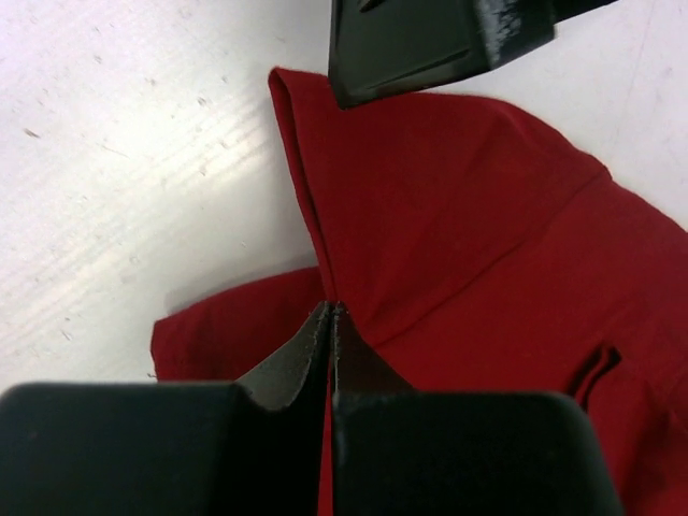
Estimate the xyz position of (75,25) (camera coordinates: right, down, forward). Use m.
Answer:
(-0.106, -0.091, 0.159)

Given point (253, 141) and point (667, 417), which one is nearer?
point (253, 141)

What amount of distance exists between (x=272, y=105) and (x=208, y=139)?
0.101ft

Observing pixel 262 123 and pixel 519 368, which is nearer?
pixel 262 123

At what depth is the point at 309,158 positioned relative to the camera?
0.175 m

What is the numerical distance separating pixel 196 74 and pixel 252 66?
0.076 ft

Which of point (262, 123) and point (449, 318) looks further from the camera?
point (449, 318)

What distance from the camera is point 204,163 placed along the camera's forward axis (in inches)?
6.96

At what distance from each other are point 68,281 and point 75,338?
0.080 ft

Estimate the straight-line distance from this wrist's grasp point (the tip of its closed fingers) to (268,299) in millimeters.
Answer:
47

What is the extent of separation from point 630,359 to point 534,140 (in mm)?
139

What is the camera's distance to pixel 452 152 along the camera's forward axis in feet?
0.645

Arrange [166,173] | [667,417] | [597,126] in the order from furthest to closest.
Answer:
[667,417] > [597,126] > [166,173]

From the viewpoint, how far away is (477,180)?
203 millimetres

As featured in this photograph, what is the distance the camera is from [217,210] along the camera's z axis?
0.181 meters

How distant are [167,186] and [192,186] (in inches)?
0.41

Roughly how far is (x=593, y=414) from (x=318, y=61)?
0.232 meters

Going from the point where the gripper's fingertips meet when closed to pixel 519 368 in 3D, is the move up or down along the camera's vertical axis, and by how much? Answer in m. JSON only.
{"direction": "down", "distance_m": 0.033}

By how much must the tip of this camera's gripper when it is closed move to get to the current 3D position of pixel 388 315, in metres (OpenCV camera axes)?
(0.026, 0.001, 0.049)

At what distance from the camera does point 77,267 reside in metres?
0.171

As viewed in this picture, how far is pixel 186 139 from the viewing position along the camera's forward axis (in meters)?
0.174

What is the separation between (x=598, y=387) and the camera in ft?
0.756

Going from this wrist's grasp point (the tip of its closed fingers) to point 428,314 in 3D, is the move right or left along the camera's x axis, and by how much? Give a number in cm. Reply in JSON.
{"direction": "right", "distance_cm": 4.6}

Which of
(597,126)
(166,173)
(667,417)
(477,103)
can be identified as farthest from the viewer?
(667,417)

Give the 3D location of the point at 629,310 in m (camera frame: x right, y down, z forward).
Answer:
(0.158, 0.028, 0.236)

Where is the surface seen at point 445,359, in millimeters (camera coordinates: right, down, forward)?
(48, 50, 213)

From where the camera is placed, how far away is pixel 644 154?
230 mm
